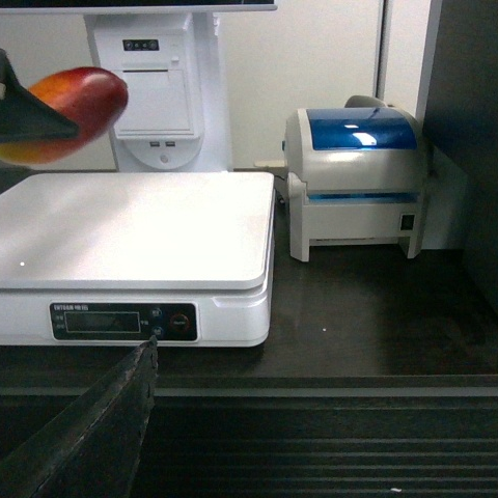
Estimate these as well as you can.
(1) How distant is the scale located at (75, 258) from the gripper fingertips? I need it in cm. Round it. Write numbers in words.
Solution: Thirty-five centimetres.
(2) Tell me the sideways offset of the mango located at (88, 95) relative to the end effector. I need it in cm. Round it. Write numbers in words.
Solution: Seventeen centimetres left.
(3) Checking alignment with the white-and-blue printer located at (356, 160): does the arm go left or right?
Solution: Right.
